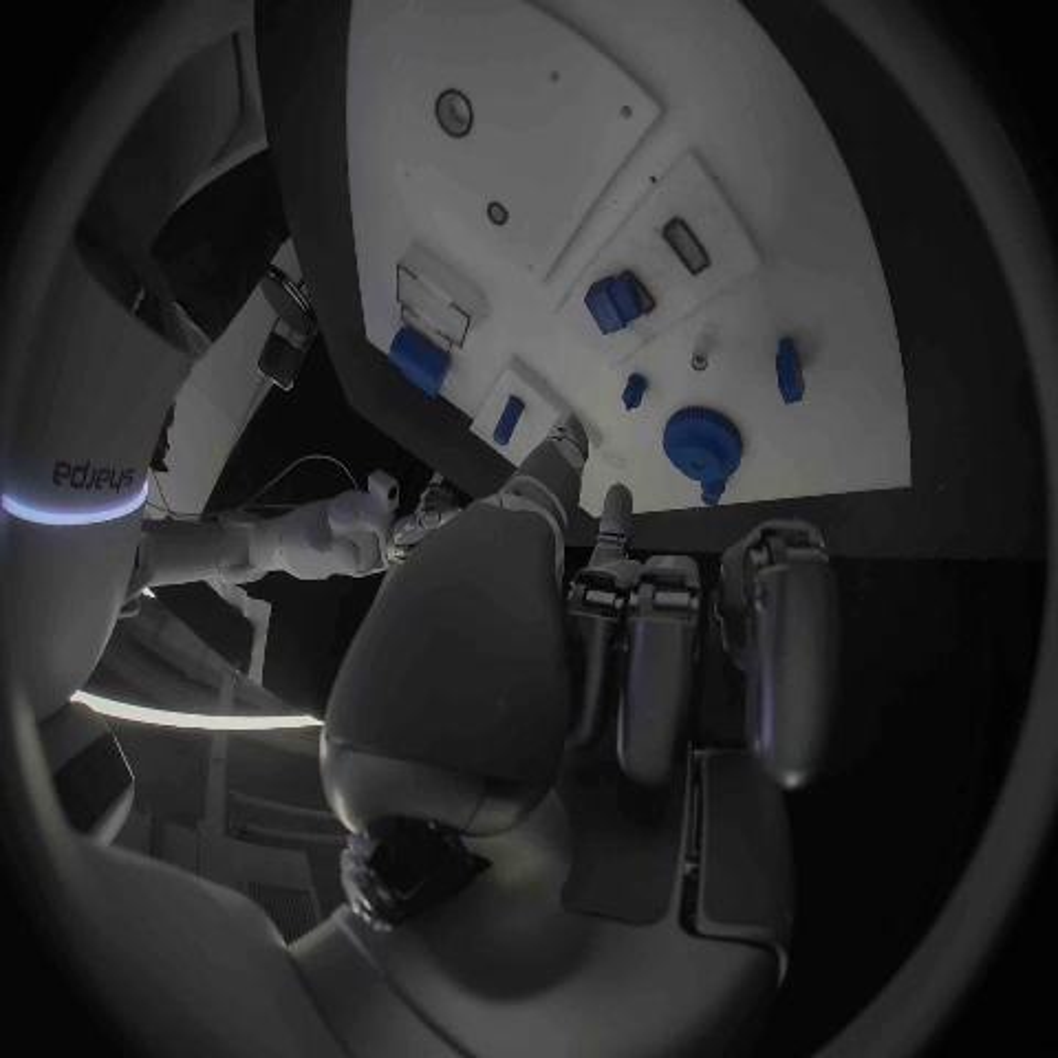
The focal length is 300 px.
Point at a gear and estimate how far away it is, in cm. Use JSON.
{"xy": [699, 448], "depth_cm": 18.7}
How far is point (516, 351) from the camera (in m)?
0.233
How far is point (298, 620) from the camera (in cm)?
113.6
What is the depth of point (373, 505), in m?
0.365
